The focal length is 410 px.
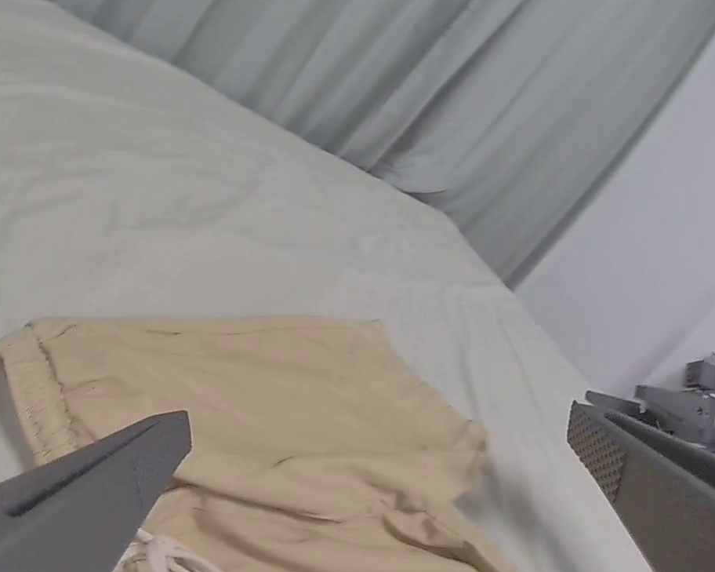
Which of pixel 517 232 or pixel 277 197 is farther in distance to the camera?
pixel 517 232

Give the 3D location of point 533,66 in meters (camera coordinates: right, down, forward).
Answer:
(0.667, -0.807, 1.301)

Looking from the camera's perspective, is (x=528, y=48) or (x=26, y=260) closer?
(x=26, y=260)

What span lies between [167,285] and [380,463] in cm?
25.9

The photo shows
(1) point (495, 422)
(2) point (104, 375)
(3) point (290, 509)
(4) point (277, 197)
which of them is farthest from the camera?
(4) point (277, 197)

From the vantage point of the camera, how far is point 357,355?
0.502 meters

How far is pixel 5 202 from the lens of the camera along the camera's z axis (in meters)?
0.299

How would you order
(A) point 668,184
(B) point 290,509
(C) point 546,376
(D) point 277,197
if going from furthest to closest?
1. (A) point 668,184
2. (C) point 546,376
3. (D) point 277,197
4. (B) point 290,509

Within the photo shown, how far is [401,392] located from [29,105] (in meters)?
0.599

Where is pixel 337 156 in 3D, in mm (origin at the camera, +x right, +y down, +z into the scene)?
(-70, -436, 1331)

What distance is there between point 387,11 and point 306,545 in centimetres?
125.3

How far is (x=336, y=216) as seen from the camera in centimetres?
86.1

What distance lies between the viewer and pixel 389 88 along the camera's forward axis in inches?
47.90

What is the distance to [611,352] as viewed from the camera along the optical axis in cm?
198.0

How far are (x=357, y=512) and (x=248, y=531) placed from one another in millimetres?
94

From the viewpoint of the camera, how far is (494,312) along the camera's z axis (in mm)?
1061

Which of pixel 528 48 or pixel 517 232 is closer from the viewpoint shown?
pixel 528 48

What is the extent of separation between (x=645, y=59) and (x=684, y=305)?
1.273 meters

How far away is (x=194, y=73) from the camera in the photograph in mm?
972

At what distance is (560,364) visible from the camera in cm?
108.5

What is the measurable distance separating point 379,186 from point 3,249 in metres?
1.192

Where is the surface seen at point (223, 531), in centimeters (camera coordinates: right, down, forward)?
(-8.3, 15.6, 23.5)

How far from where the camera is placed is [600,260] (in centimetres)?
199.0
